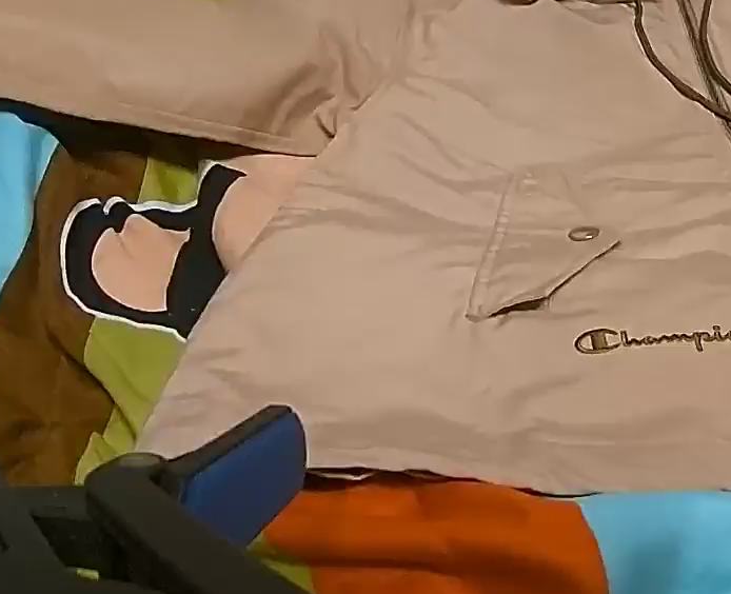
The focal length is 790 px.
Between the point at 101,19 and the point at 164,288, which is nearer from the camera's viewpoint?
the point at 164,288

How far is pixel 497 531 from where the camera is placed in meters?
0.208

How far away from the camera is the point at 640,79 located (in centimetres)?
51.8

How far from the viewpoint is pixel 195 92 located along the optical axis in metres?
0.431

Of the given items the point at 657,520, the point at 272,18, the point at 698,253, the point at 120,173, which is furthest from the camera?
the point at 272,18

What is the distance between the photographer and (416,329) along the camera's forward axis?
32.7cm

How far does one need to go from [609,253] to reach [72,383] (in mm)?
254

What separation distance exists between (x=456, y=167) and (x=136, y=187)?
18.7 centimetres

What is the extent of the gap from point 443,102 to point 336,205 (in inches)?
5.19

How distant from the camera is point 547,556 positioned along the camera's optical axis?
19.8cm

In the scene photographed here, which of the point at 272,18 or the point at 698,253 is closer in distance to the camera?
the point at 698,253

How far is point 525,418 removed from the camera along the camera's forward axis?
0.277 m

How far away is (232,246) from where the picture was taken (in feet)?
1.292

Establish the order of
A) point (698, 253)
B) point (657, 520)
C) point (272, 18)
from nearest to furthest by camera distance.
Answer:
1. point (657, 520)
2. point (698, 253)
3. point (272, 18)

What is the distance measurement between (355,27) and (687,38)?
25.3 cm

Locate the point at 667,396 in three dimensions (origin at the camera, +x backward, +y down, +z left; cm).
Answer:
(-27.6, 3.9, -11.1)

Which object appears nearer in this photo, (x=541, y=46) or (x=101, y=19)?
(x=101, y=19)

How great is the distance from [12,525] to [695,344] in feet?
0.900

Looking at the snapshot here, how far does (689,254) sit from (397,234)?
5.70 inches

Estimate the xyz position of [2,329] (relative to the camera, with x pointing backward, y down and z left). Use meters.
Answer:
(-0.317, 0.017, 0.160)

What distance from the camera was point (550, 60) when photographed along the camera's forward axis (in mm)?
533

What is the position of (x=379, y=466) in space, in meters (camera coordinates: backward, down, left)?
(-0.251, 0.054, -0.003)

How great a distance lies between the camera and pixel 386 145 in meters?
0.467
